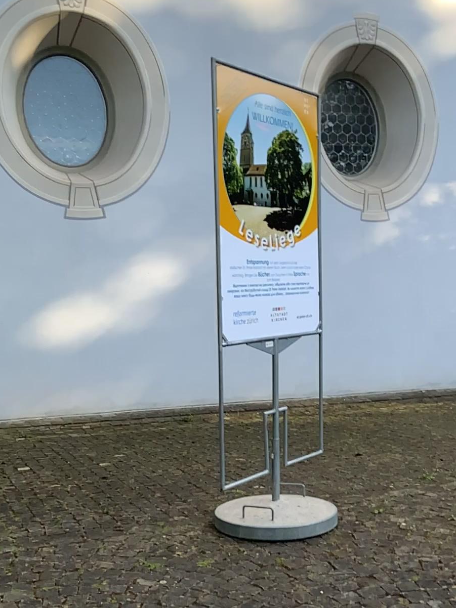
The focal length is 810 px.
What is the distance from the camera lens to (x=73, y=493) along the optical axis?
472 cm

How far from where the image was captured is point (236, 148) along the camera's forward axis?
12.9ft

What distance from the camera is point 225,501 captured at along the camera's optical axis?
434 centimetres

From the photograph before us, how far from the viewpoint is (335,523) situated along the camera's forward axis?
4001 millimetres

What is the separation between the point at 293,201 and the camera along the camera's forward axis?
4344 mm

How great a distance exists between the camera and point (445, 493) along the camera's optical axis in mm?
4498

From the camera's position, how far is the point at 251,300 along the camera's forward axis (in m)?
4.01

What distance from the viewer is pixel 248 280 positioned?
13.1 feet

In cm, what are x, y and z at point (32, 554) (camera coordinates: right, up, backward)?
(-88, -113, -365)

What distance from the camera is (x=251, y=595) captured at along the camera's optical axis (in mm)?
3140

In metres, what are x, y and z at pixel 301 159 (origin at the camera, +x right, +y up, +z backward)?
(0.40, 0.79, -4.41)
